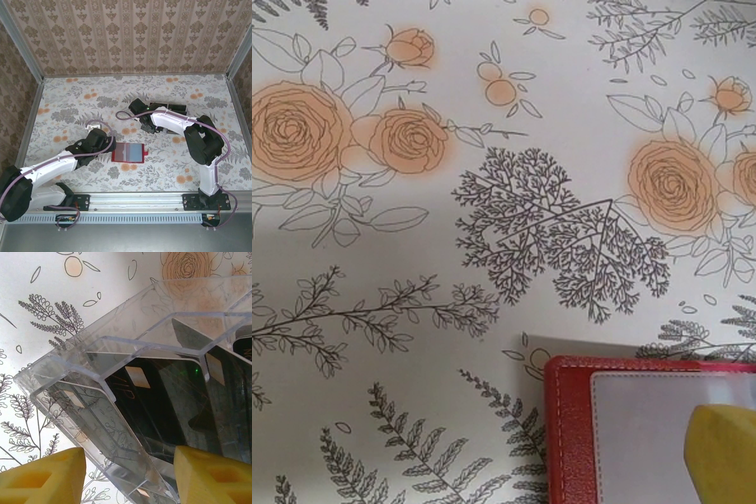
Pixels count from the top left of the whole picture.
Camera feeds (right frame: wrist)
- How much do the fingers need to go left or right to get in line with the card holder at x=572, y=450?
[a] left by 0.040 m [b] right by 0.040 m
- [b]
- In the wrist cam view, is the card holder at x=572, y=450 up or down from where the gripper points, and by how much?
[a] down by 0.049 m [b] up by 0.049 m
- [a]
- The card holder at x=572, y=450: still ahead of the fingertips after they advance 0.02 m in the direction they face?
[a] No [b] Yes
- [b]
